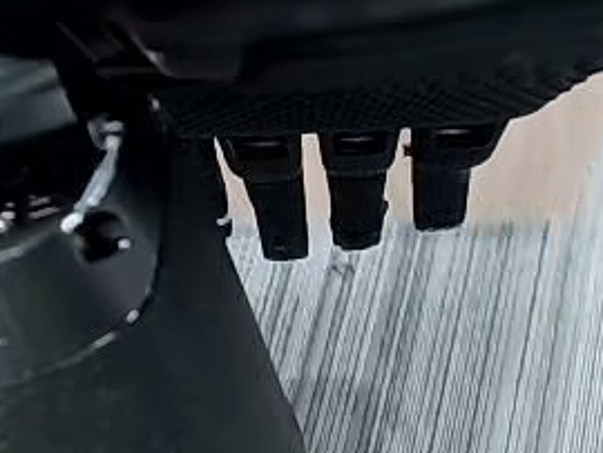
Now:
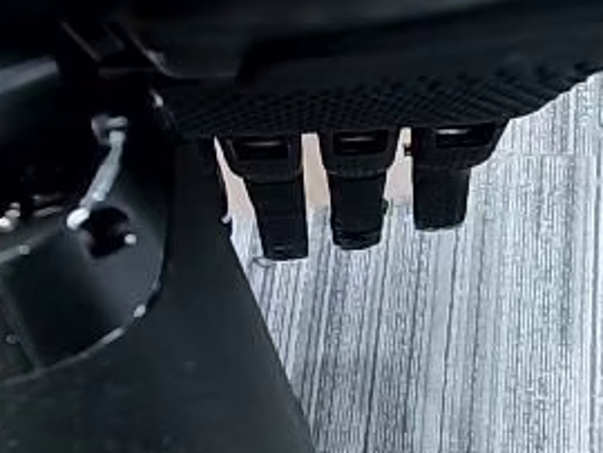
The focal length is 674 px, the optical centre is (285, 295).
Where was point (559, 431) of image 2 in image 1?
out of view
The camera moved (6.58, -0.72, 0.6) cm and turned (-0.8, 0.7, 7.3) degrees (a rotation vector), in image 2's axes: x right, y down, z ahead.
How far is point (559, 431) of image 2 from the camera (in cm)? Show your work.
Same point in image 1: out of view, so can't triangulate
Estimated depth ≈ 59.2 cm
